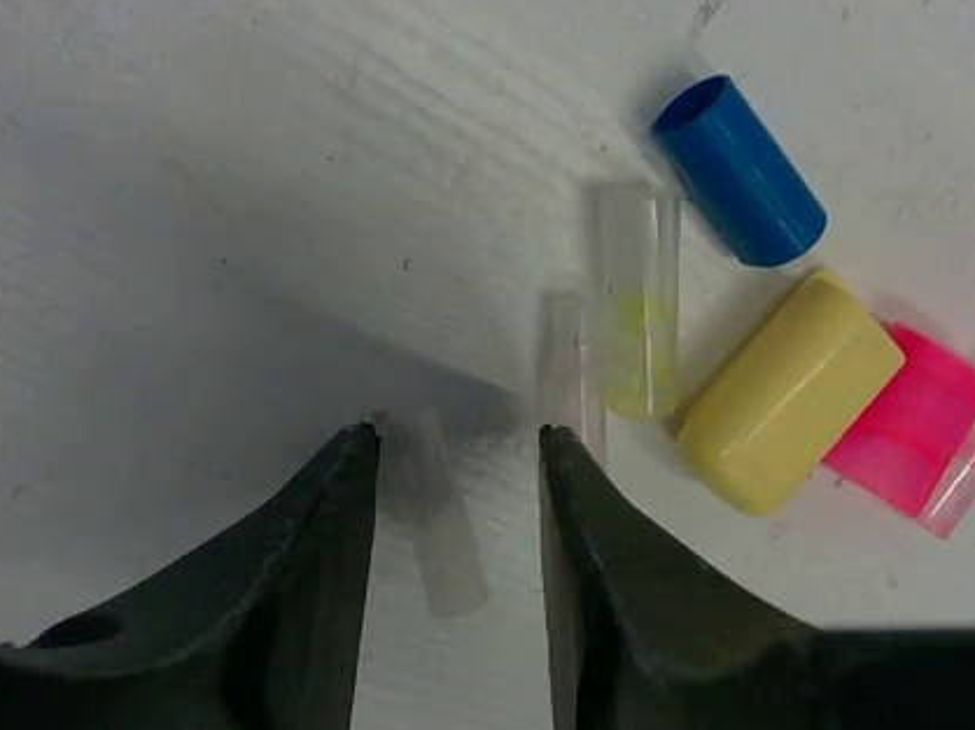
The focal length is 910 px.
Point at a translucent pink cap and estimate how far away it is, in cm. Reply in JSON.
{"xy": [908, 420], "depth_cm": 16.7}
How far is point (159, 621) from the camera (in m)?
0.076
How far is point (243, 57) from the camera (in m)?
0.131
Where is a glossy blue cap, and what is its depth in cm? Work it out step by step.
Pixel: (740, 171)
Opposite edges: (677, 94), (796, 258)
Apparent span = sqrt((796 - 677)^2 + (258 - 94)^2) = 203 px
Real span: about 3.3 cm
Distance = focal length * real span / apparent span = 910 * 3.3 / 203 = 14.8 cm
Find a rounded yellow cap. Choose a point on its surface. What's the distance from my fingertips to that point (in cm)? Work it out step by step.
Where the fingertips would meet: pixel (470, 451), depth: about 14.8 cm
Rounded yellow cap: pixel (789, 392), depth: about 15.4 cm
Ahead = object depth - fingertip depth = 15.4 - 14.8 = 0.6 cm
Right of the fingertips: about 5.4 cm
Down from the fingertips: about -0.9 cm
Distance = sqrt(ahead^2 + right^2 + down^2) = sqrt(0.6^2 + 5.4^2 + (-0.9)^2) = 5.5 cm
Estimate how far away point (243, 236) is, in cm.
13.7
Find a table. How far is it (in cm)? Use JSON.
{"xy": [110, 85], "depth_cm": 12.6}
